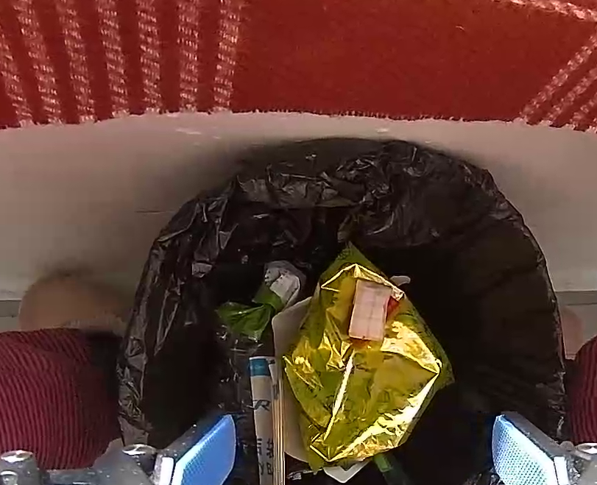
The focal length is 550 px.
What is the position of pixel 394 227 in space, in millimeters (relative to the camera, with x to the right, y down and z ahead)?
(68, -11, 385)

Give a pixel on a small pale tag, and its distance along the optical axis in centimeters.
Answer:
(369, 313), 39.4 centimeters

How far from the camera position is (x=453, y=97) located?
0.205m

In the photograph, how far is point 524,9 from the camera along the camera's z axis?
156mm

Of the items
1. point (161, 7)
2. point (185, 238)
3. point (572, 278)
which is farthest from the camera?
point (572, 278)

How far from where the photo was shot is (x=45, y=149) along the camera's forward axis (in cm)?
30.1

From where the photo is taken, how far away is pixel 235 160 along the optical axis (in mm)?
320

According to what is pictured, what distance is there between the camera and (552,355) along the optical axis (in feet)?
1.125

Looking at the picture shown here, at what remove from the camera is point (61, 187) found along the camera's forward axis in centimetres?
34.6

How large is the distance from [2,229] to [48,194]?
92mm

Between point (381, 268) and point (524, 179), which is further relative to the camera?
point (381, 268)

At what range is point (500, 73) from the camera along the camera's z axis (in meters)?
0.189

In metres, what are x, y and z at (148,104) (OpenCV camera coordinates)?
(-0.057, -0.052, 0.197)

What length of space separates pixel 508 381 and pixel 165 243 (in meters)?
0.259

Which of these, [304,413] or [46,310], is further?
[46,310]

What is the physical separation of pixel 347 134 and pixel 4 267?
14.58 inches

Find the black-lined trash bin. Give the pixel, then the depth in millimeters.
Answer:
[489,260], 371 millimeters

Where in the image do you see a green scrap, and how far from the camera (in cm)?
(246,316), 43.1 cm

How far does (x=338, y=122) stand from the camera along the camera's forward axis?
293 mm

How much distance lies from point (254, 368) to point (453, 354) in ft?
0.527

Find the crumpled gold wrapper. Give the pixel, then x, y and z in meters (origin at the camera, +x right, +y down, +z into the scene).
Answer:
(364, 385), at (0.047, 0.103, 0.384)
